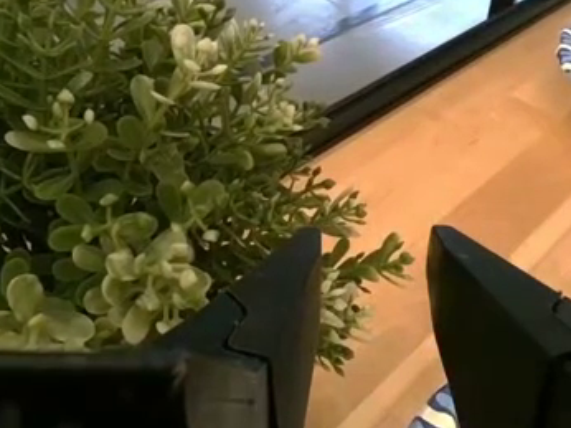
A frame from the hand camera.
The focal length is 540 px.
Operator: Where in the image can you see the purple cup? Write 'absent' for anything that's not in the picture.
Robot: absent
